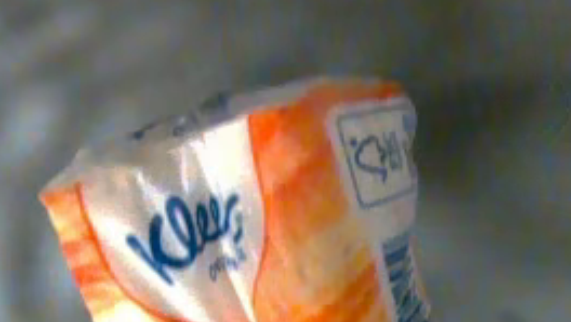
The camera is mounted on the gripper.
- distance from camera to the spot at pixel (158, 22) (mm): 146
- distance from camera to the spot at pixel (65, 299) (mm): 170
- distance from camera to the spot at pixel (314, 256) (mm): 75
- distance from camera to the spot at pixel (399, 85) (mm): 136
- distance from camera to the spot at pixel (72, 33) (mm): 151
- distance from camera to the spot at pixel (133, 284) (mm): 90
